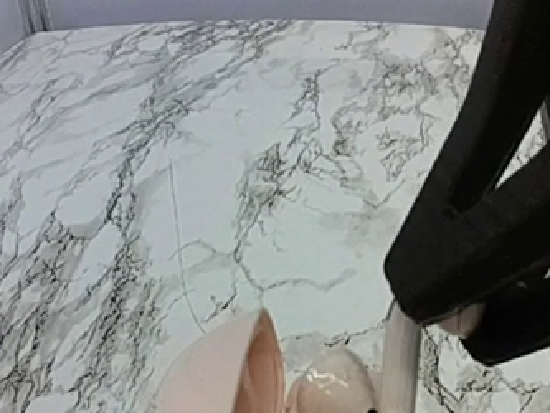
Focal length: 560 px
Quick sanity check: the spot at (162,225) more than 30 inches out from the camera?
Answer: No
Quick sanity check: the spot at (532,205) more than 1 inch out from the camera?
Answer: Yes
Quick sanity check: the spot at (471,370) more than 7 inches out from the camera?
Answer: Yes
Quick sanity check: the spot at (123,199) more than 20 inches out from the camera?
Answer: No
